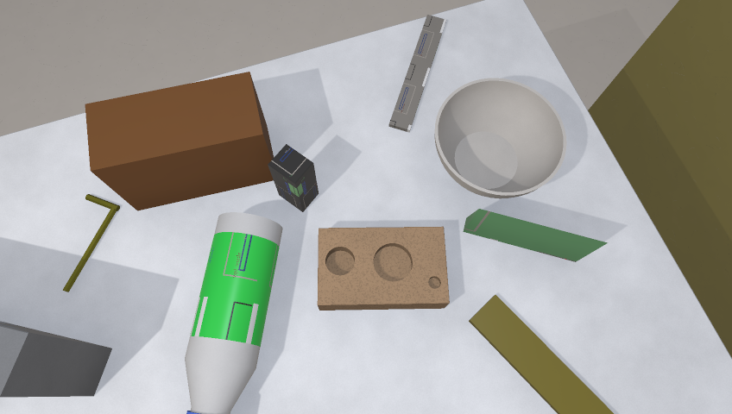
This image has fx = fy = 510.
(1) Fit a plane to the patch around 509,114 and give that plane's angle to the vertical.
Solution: 30 deg
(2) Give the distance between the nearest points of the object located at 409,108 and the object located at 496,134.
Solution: 3.5cm
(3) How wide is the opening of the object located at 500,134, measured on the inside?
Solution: 9.6cm
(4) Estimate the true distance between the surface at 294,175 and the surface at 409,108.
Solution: 14.1cm
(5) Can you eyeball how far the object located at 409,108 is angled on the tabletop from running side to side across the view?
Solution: 72 deg
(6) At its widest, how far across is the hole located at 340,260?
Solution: 2.2cm
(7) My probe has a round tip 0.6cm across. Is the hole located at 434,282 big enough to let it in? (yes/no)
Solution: yes
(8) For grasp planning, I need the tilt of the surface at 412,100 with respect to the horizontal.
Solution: 0 deg
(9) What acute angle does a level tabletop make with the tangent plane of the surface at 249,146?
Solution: 90 deg
